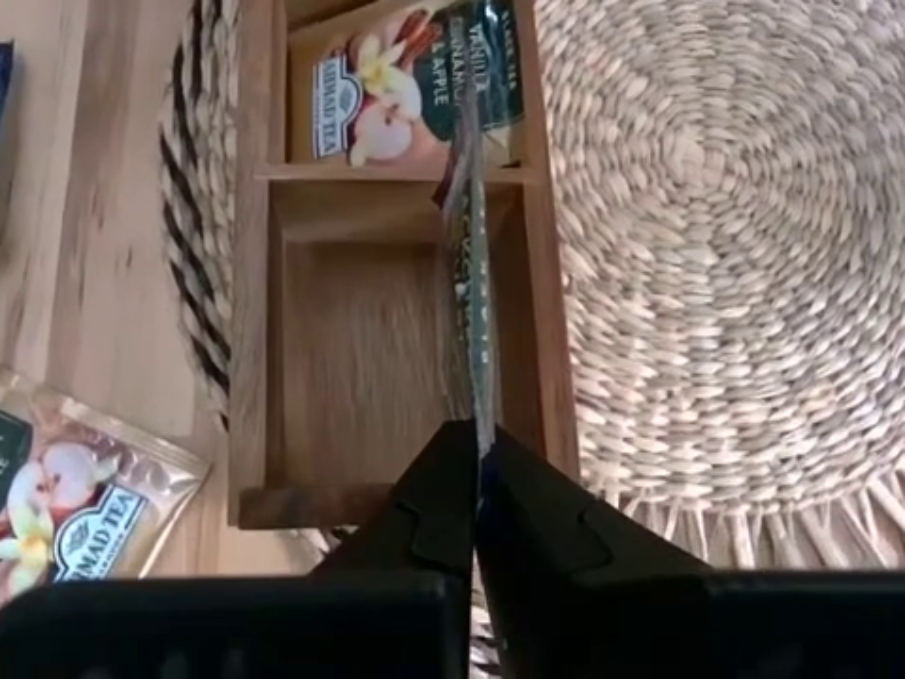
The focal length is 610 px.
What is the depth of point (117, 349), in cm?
18.6
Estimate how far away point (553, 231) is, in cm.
15.3
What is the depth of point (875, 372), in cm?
21.0
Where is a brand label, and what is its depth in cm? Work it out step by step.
Location: (93, 534)
Opposite edges: (66, 522), (121, 549)
Apparent size = sqrt((121 - 66)^2 + (549 - 522)^2) = 61 px
Real size ≈ 1.8 cm
Distance = focal length * real size / apparent size = 610 * 1.8 / 61 = 18.0 cm
